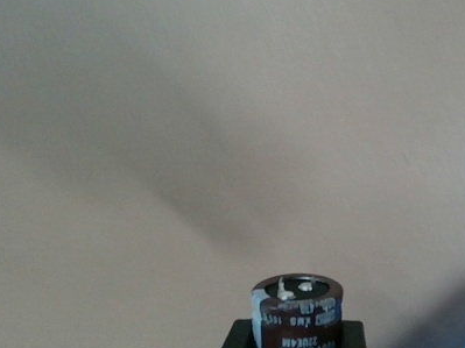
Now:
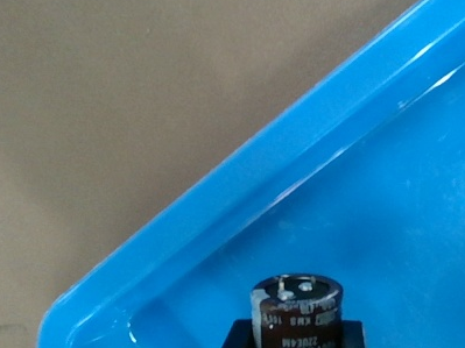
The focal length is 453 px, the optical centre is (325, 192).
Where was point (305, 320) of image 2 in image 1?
moved
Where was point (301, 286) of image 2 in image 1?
on the gripper
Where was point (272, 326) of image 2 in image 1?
moved
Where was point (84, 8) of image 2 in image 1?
out of view
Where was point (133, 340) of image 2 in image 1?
out of view
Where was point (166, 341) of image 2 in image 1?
out of view
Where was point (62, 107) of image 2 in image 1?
out of view
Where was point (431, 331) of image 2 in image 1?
out of view
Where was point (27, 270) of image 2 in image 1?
out of view
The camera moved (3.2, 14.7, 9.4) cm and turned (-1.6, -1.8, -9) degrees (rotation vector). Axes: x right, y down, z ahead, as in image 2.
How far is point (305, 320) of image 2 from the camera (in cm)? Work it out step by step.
In image 1: it moved, so can't triangulate
Estimated depth ≈ 14.1 cm
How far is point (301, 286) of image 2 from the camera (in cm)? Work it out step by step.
In image 1: it moves with the camera, so can't triangulate
Estimated depth ≈ 15.3 cm
